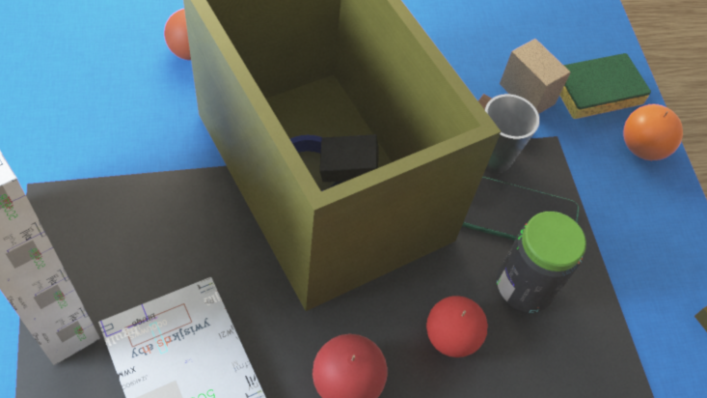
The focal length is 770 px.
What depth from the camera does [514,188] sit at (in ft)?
3.133

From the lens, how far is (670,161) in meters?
1.011

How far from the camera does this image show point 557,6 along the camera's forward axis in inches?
45.14

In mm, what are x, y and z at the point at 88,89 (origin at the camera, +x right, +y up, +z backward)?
(-336, 139, -990)

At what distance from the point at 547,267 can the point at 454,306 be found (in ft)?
0.344

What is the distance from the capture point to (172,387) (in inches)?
30.61

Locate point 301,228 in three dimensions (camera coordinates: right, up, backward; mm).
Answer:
(-49, -28, -732)

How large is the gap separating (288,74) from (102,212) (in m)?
0.283

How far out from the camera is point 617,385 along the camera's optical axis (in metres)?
0.840

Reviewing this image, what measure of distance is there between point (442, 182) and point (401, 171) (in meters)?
0.075

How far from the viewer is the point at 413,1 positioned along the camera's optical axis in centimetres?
112.4

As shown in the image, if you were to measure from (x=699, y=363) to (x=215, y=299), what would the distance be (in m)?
0.547

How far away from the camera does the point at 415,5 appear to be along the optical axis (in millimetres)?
1121

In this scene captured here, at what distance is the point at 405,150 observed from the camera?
0.914 metres

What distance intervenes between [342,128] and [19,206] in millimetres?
478

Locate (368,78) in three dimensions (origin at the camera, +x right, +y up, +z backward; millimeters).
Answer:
(19, 145, -932)

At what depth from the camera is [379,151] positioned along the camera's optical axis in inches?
38.32

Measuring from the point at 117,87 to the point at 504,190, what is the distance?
0.510m
